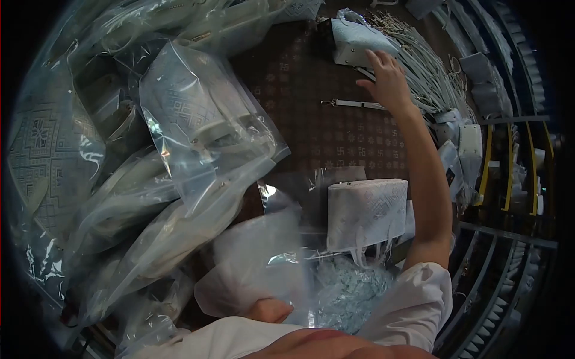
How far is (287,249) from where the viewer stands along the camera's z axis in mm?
349

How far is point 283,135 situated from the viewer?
1.268 ft

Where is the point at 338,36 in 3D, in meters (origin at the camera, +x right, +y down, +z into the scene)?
(0.123, -0.342, 0.324)

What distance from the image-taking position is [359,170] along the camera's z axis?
42.5 centimetres

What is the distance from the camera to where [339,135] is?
0.416 metres

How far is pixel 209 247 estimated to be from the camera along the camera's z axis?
0.339 m

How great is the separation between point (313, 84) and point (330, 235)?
0.346 meters

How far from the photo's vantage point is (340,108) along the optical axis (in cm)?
41.0

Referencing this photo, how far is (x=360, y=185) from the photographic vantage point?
0.334m

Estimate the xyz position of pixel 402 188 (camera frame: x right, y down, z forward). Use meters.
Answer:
(0.253, 0.018, 0.343)

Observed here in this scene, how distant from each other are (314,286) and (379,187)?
273 mm

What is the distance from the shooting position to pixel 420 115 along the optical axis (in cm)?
23.3

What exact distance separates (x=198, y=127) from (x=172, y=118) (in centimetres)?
3.2

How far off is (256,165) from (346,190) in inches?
8.00

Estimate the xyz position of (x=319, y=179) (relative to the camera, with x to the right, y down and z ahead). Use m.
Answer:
(0.071, -0.002, 0.396)

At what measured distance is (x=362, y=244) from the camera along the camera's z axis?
347mm

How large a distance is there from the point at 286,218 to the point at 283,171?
99 mm
